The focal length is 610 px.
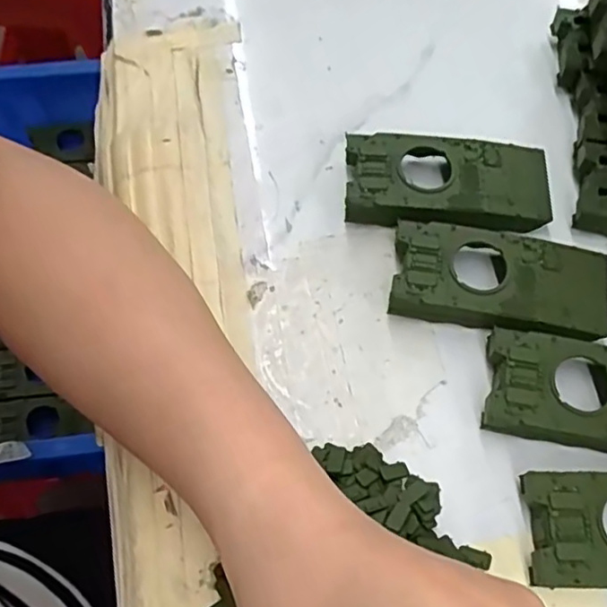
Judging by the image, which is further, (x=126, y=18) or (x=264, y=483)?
(x=126, y=18)

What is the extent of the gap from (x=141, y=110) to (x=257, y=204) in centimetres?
8.7

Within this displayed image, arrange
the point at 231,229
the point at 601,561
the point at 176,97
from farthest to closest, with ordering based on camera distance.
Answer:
the point at 176,97 > the point at 231,229 > the point at 601,561

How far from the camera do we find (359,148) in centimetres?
32.6

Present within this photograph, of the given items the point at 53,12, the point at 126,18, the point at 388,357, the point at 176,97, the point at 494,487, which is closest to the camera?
the point at 494,487

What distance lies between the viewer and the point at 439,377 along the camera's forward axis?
28.8cm

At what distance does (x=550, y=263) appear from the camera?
0.30 meters

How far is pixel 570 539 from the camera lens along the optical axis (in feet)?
0.76

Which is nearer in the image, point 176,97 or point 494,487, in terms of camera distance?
point 494,487

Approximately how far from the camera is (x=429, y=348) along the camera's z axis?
29.5 cm

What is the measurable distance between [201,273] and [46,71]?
0.39 metres

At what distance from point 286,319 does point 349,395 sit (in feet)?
0.17

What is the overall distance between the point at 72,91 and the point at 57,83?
0.01 meters

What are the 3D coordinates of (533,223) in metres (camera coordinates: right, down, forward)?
(0.118, -0.039, 0.317)

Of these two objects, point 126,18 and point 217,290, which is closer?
point 217,290

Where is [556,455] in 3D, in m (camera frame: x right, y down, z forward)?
(0.116, 0.069, 0.270)

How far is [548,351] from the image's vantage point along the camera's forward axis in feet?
0.89

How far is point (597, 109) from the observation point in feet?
1.11

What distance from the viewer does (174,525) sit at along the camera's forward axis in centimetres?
25.5

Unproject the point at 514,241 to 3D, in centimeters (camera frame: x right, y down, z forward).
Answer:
(10.3, -2.9, 30.2)

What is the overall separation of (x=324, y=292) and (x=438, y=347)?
0.06m

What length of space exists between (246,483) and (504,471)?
5.49 inches

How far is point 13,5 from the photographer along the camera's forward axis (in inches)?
33.89
